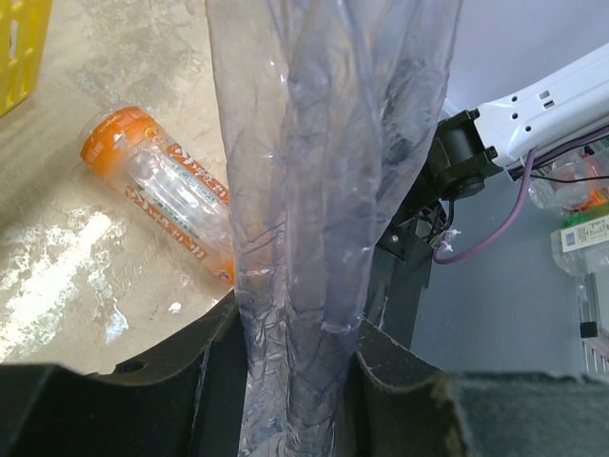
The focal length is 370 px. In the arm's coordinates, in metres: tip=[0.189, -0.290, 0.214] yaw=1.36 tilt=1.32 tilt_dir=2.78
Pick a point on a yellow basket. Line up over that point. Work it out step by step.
Yellow basket: pixel (24, 51)
Spot straight below the gripper: (175, 350)
Offset right in the picture ≈ -0.146 m
Offset up in the picture ≈ 0.178 m
Picture right, in the arm's axes = (cos(yaw), sin(yaw)) = (cos(1.36), sin(1.36)) = (0.209, 0.978)
Picture up, in the arm's axes = (-sin(yaw), cos(yaw)) = (-0.978, 0.209)
Move = offset right × picture right + offset up × picture up = -0.146 × (0.209, 0.978) + 0.178 × (-0.978, 0.209) = (-0.205, -0.106) m
New position = tip + move = (0.189, -0.290) + (-0.205, -0.106) = (-0.016, -0.396) m
Distance to move = √((-0.205)² + (-0.106)²) = 0.231 m
Lined up already (within 0.02 m)? 0.231 ≥ 0.02, so no
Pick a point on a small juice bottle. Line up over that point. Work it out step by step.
Small juice bottle: pixel (127, 149)
Spot straight below the gripper: (175, 350)
Offset right in the picture ≈ -0.070 m
Offset up in the picture ≈ 0.134 m
Picture right, in the arm's axes = (cos(yaw), sin(yaw)) = (cos(1.36), sin(1.36)) = (0.209, 0.978)
Picture up, in the arm's axes = (-sin(yaw), cos(yaw)) = (-0.978, 0.209)
Move = offset right × picture right + offset up × picture up = -0.070 × (0.209, 0.978) + 0.134 × (-0.978, 0.209) = (-0.146, -0.040) m
New position = tip + move = (0.189, -0.290) + (-0.146, -0.040) = (0.043, -0.330) m
Distance to move = √((-0.146)² + (-0.040)²) = 0.151 m
Lined up already (within 0.02 m)? 0.151 ≥ 0.02, so no
